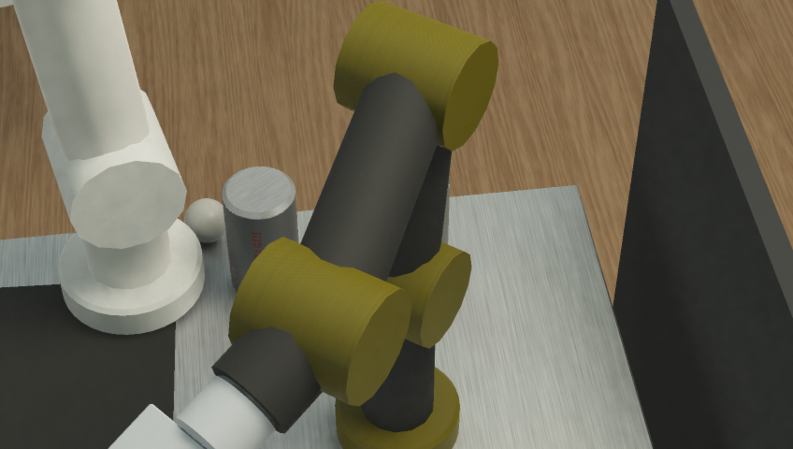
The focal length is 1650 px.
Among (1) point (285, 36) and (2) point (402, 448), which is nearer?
(2) point (402, 448)

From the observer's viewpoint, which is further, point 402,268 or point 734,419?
point 734,419

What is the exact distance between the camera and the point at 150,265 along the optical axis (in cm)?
149.8

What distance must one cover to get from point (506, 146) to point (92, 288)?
1331 mm

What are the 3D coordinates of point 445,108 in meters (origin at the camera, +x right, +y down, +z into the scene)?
(0.034, -0.080, 1.130)

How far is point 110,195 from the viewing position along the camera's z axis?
4.574ft

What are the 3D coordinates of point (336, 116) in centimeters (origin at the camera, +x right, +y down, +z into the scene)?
(-10.2, -18.3, 279.5)

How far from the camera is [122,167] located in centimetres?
137.8

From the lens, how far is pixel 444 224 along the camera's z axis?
1.51 m

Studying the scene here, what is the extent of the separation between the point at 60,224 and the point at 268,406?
1.66m

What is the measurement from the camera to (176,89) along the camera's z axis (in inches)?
111.89

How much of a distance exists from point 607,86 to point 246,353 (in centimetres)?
189.4

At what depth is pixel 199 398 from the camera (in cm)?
103.7

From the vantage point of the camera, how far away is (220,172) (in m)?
2.70

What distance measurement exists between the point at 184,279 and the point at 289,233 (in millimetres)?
110

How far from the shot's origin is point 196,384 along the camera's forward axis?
1.48m

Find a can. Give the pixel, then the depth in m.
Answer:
[256,215], 1.457 m

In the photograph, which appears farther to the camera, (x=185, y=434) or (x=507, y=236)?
(x=507, y=236)
